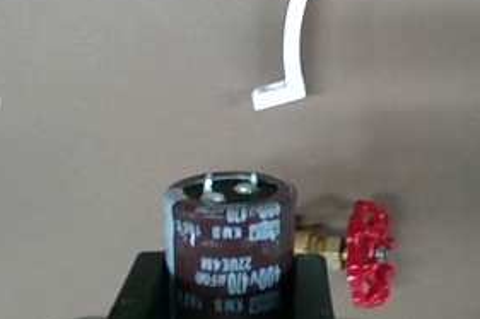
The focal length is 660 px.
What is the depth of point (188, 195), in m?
0.148
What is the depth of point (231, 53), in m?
0.343
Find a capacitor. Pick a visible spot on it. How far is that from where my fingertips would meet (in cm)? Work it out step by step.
Where the fingertips would meet: at (228, 313), depth ≈ 16.4 cm
Capacitor: at (228, 219), depth ≈ 13.6 cm
Ahead = object depth - fingertip depth = 13.6 - 16.4 = -2.8 cm
Right of the fingertips ≈ 0.2 cm
Down from the fingertips ≈ -3.0 cm
Total distance = √(ahead² + right² + down²) = √((-2.8)² + 0.2² + (-3.0)²) = 4.1 cm
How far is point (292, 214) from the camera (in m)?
0.149
